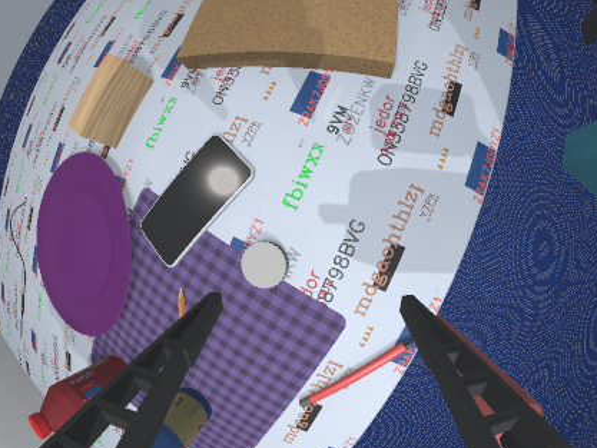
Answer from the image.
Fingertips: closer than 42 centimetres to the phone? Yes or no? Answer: yes
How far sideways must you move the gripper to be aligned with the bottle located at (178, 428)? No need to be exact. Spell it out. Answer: left: fourteen centimetres
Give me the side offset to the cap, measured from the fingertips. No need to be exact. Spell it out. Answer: left: four centimetres
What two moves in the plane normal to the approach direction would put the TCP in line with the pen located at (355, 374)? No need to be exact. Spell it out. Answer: right: four centimetres and down: sixteen centimetres
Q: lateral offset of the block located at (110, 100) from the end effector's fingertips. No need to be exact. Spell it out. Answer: left: twenty-four centimetres
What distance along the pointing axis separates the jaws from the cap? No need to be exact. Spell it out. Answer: fifteen centimetres
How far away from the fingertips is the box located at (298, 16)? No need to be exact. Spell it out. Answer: twenty-nine centimetres
